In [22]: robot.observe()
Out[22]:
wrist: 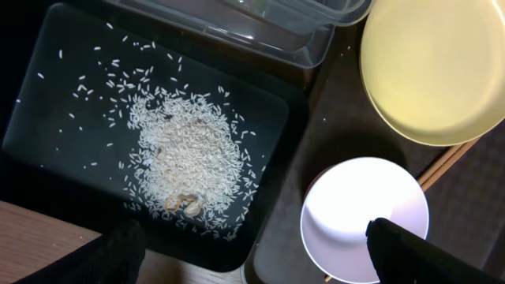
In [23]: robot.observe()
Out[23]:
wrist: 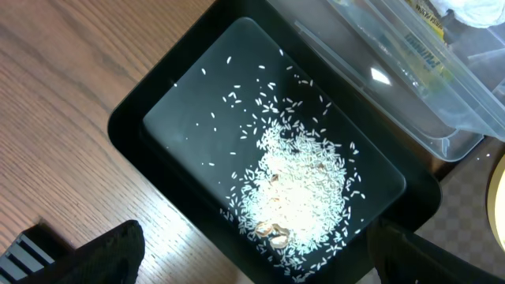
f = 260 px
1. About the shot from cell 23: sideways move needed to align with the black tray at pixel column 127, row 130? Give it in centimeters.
left 12.6
